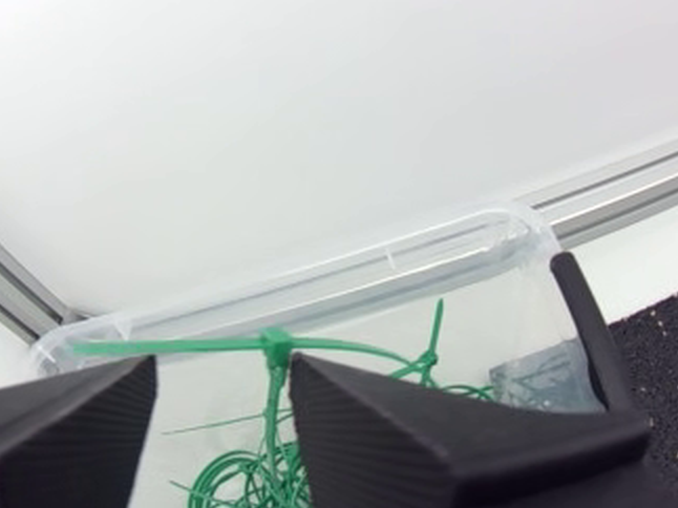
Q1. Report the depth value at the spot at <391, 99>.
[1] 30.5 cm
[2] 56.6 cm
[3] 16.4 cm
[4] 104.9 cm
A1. 1

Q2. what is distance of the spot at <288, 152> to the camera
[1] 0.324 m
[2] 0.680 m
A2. 1

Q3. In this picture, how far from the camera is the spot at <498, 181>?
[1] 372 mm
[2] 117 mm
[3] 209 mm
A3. 1

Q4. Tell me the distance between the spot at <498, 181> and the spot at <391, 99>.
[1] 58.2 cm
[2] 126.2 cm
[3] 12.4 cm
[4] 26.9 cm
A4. 3

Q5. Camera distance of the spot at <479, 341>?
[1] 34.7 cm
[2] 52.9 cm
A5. 1

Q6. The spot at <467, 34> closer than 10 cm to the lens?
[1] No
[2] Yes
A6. 1

